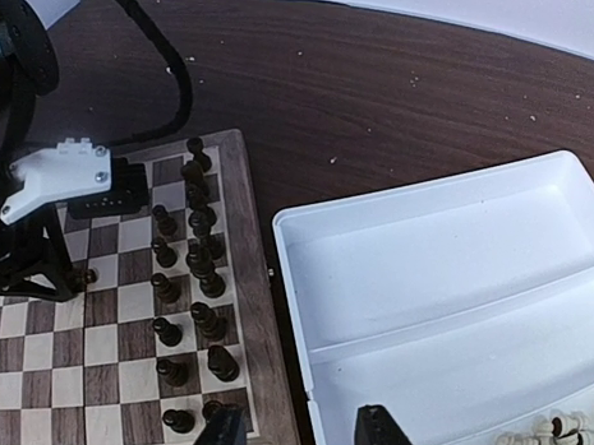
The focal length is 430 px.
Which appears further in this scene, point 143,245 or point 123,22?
point 123,22

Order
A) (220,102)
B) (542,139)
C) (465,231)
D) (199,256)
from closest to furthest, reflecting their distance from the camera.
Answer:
(199,256)
(465,231)
(542,139)
(220,102)

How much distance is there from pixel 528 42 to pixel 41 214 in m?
0.58

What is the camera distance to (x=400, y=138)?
405 mm

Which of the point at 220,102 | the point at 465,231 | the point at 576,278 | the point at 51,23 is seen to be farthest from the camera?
the point at 51,23

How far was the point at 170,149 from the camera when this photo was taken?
1.277 ft

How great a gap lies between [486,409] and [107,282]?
294mm

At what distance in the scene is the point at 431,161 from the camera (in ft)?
1.27

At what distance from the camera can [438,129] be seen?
0.41 metres

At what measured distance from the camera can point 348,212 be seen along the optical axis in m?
0.33

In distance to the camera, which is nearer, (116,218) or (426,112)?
(116,218)

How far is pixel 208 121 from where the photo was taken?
0.44 metres

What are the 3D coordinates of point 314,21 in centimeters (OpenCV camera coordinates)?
(2.5, -27.1, 54.0)

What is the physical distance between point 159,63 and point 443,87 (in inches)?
13.97

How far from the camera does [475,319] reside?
0.29 metres

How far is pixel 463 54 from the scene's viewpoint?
475 millimetres

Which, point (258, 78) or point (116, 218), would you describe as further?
point (258, 78)

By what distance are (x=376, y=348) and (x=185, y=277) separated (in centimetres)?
14.7

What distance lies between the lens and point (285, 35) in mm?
525

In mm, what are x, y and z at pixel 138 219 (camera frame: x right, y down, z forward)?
(-133, -1, 348)

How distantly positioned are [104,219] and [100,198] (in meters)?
0.12

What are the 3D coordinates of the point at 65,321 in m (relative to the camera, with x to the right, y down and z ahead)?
(-0.179, 0.080, 0.299)

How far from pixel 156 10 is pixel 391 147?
46.0 centimetres
